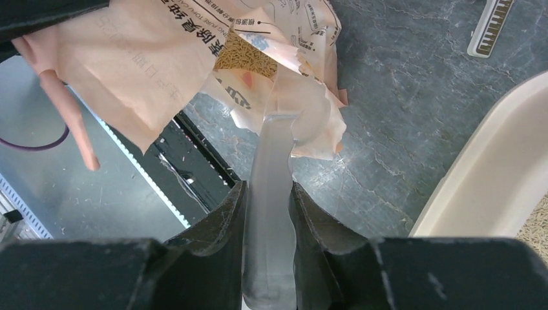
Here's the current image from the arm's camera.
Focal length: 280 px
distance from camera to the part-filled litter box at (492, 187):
22.0 centimeters
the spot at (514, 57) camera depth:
28.4 centimeters
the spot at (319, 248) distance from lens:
6.5 centimeters
